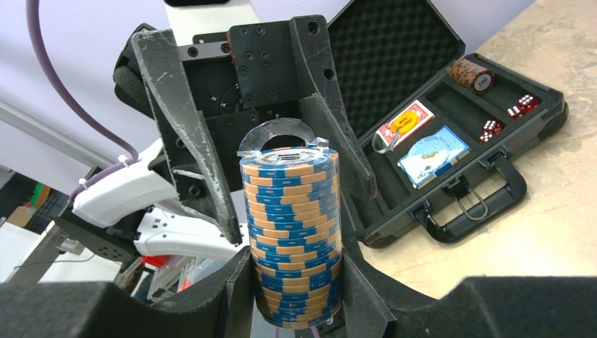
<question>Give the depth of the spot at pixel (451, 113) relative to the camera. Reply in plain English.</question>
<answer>The spot at pixel (451, 113) is at a depth of 51.7 cm.</answer>
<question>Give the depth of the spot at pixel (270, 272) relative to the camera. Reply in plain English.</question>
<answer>The spot at pixel (270, 272) is at a depth of 11.6 cm.</answer>
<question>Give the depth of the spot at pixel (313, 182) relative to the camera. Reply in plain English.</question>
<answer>The spot at pixel (313, 182) is at a depth of 10.9 cm.</answer>
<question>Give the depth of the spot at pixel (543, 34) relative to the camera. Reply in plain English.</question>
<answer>The spot at pixel (543, 34) is at a depth of 51.0 cm.</answer>
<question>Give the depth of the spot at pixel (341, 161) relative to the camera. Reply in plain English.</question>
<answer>The spot at pixel (341, 161) is at a depth of 16.2 cm.</answer>
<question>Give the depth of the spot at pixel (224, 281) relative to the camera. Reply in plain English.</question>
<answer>The spot at pixel (224, 281) is at a depth of 8.9 cm.</answer>
